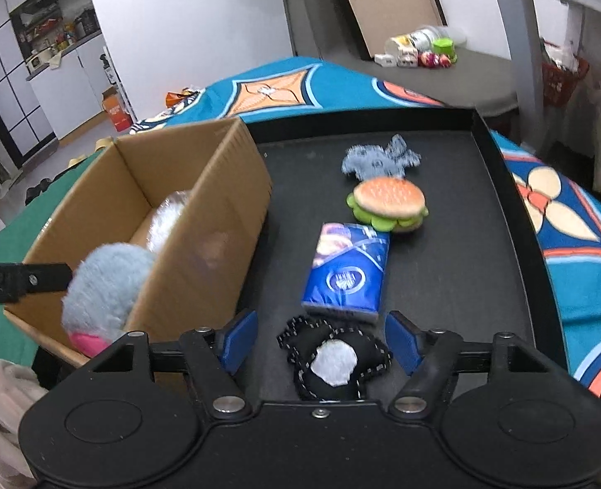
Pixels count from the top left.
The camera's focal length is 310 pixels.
**More than 20 inches between the camera and the point at column 173, row 33? Answer in JSON.**
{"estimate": true}

**More than 7.1 inches between the camera and the point at column 465, row 192? Answer in JSON.**
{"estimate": true}

**More than 24 inches between the camera and the point at column 296, row 263? Answer in JSON.**
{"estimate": false}

**More than 5 inches between the camera and the point at column 442, row 309? Answer in JSON.**
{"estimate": true}

